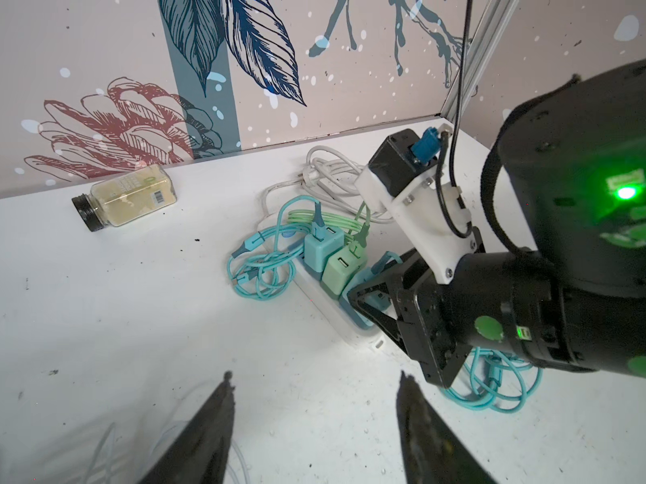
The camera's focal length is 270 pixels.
dist the spot at pixel (585, 120) to the white power strip seen at (330, 311)? Answer in centimetres.
24.2
Judge whether the spot at pixel (571, 193) lies more than 13cm away from the camera.
no
So how far away from us is the white power strip seen at (330, 311) in this picture? Answer in centimetres.
29.6
Find the distance between the spot at pixel (242, 174) and the camera. Answer in centimetres.
44.5
Looking at this photo, would you say the spot at pixel (529, 330) is nearer to the camera than the spot at pixel (585, 120)?
no
Work out how far the spot at pixel (529, 330) is from the spot at pixel (433, 308). Answer in centimetres.
4.8
how far apart the spot at pixel (567, 324) and the spot at pixel (4, 150)
Answer in centimetres.
60.4
Which has the larger distance to the camera, the spot at pixel (433, 308) or the spot at pixel (567, 324)?
spot at pixel (433, 308)
